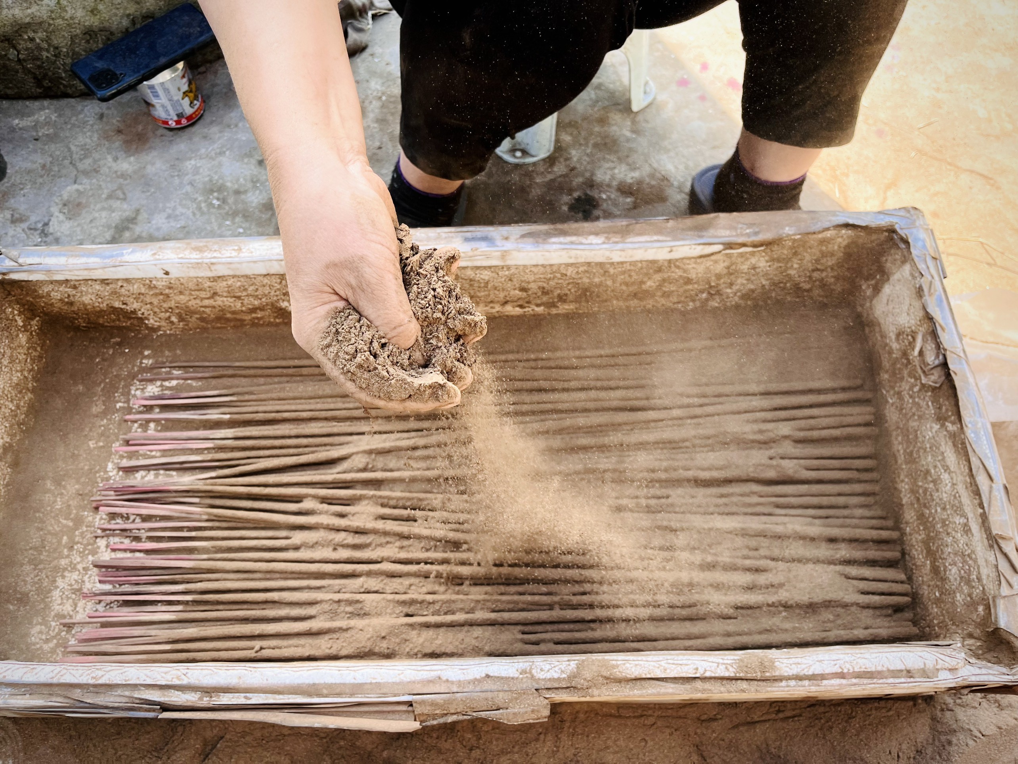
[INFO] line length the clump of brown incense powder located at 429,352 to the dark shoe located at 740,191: 38.9 centimeters.
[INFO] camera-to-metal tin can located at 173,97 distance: 88.4 centimeters.
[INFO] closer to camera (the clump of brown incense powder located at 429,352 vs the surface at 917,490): The clump of brown incense powder located at 429,352.
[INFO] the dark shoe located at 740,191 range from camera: 76.8 centimeters.
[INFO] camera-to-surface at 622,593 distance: 58.9 centimeters.
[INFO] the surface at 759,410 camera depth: 65.3 centimeters.
